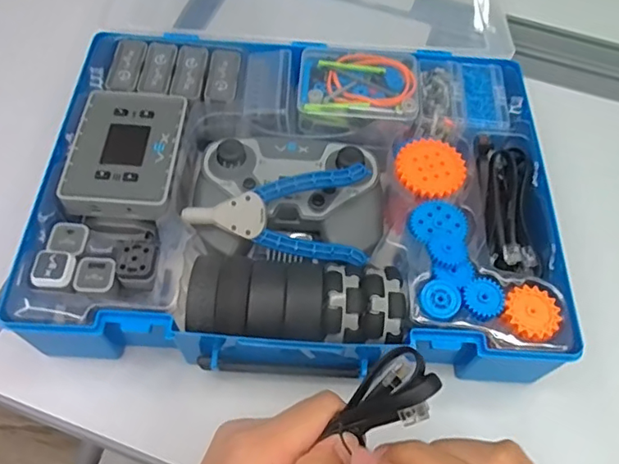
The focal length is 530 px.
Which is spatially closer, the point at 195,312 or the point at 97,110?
the point at 195,312

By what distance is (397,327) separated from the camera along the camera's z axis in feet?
1.114

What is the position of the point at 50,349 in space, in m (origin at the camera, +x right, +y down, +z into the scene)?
(-0.177, 0.080, 0.360)

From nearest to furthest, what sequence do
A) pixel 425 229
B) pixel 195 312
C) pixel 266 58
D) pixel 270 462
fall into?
pixel 270 462 → pixel 195 312 → pixel 425 229 → pixel 266 58

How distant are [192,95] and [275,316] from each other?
0.635 feet

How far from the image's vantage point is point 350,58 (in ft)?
1.455

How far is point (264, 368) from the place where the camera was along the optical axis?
1.181 ft

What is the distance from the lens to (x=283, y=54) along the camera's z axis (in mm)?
443

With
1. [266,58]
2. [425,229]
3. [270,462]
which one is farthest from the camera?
[266,58]

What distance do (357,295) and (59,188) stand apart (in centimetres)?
21.6

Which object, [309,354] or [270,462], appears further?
[309,354]

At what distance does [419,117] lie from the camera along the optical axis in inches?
17.03

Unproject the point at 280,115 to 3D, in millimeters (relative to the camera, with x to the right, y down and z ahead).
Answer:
(-23, -92, 421)

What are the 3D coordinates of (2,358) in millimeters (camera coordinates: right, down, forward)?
(-222, 92, 381)

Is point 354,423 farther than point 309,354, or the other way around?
point 309,354

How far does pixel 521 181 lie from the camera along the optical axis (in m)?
0.398

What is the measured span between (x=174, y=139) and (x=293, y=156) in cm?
9.1

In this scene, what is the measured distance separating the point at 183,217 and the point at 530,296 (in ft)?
0.785

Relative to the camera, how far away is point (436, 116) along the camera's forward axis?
0.442 m

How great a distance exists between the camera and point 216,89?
1.390 ft

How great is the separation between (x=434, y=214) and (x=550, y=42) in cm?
34.3

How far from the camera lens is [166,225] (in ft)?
1.216

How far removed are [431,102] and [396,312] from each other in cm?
19.9
